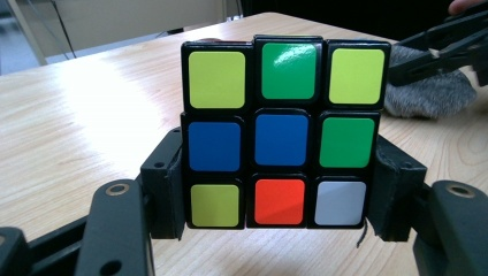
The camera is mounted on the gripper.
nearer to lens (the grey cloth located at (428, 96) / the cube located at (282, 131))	cube
